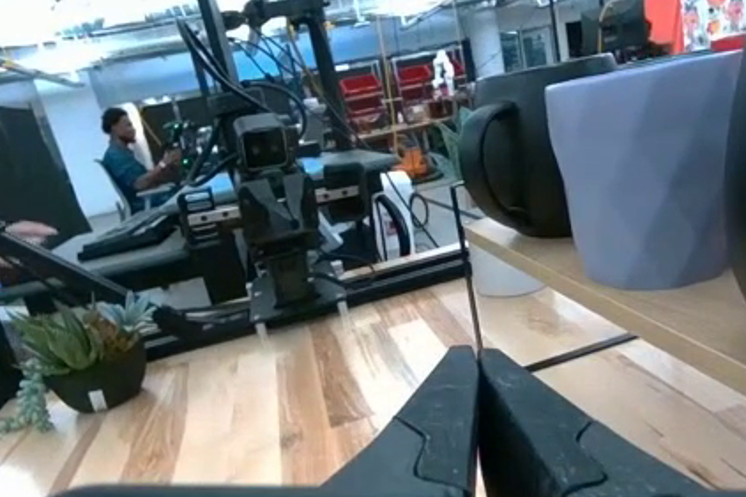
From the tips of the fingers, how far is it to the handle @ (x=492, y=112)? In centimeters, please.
26 centimeters.
